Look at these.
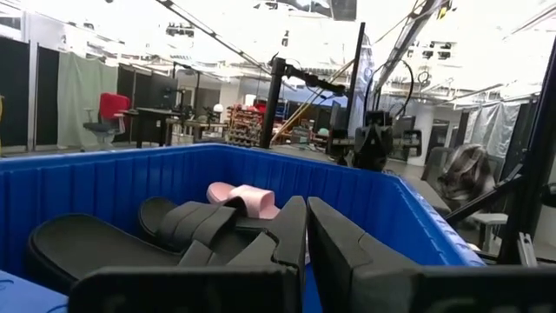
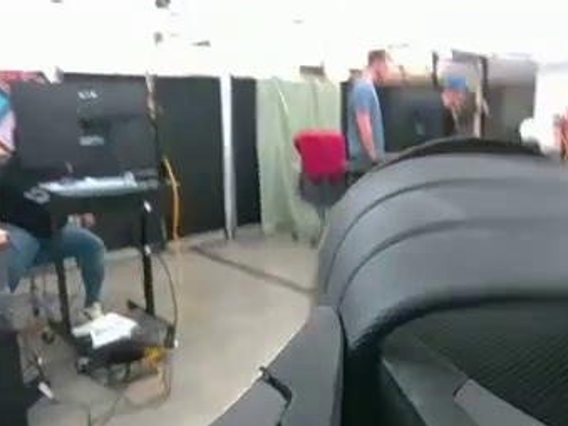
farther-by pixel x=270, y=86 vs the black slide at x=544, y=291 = 223.0 in
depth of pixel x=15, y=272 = 108.8 in
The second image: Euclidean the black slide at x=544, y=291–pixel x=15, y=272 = 119.5 in
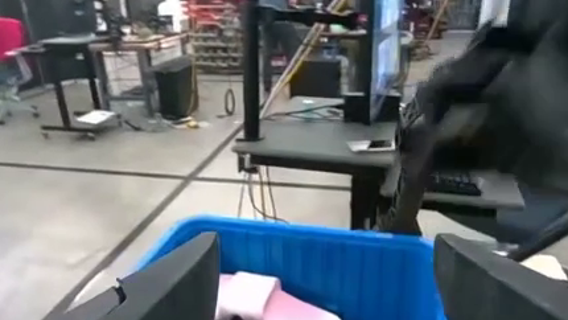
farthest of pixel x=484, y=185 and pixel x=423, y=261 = Pixel x=484, y=185
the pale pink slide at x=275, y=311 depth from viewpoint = 26.5 in
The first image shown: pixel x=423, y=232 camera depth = 10.8 in
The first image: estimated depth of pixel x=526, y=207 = 24.8 in
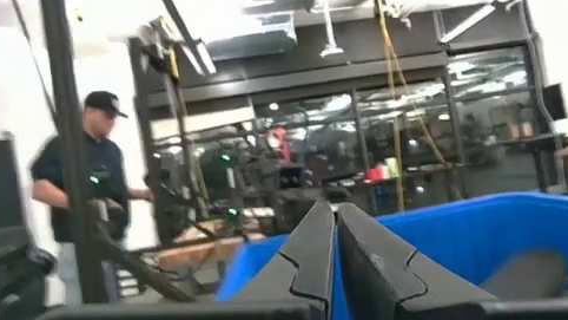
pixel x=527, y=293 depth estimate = 16.5 in
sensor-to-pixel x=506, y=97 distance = 194.4 in
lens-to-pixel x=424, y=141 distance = 195.6 in
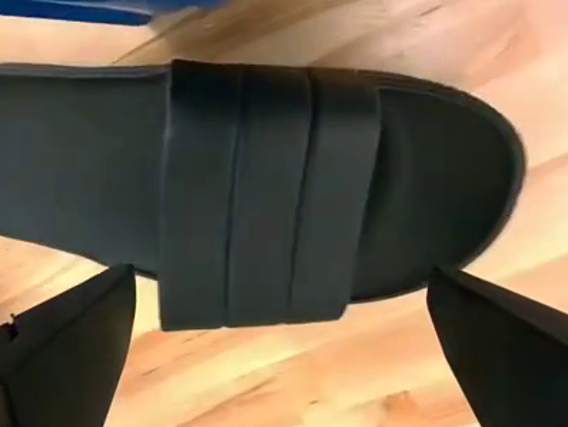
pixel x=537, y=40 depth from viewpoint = 7.6 in
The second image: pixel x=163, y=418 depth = 96.3 in
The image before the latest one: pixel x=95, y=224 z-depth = 28.9 in
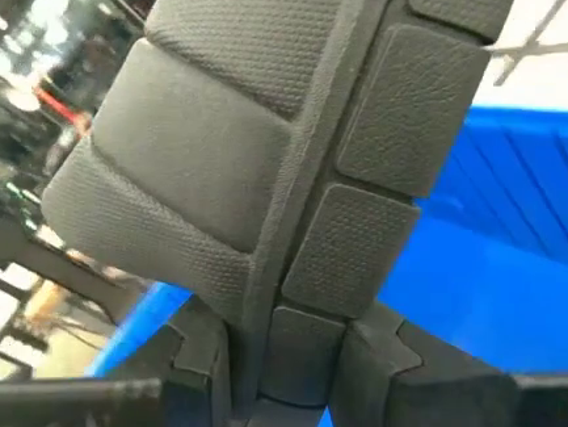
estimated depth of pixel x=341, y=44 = 2.7 in
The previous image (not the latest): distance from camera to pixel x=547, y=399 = 3.0 in
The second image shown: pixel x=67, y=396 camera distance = 103.4 in
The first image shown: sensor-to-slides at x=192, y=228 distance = 13.6 in
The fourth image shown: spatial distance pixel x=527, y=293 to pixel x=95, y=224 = 27.5 in
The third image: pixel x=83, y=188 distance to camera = 130.5 in
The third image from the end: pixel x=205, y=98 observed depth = 205.1 in
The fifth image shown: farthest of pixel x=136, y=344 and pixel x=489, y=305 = Pixel x=136, y=344
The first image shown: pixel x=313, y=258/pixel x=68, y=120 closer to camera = Pixel x=313, y=258
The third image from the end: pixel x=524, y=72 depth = 194.5 in
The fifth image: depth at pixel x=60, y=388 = 2.7 in
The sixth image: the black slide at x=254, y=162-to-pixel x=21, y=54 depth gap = 146.4 in
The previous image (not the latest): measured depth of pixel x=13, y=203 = 8.4 in
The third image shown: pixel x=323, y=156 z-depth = 44.9 in
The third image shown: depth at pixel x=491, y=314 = 3.1 in
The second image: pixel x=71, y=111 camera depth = 113.8 in
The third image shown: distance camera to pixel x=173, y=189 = 128.3 in
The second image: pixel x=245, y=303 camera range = 153.2 in
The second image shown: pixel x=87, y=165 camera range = 116.1 in
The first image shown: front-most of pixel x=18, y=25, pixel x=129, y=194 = Pixel x=129, y=194
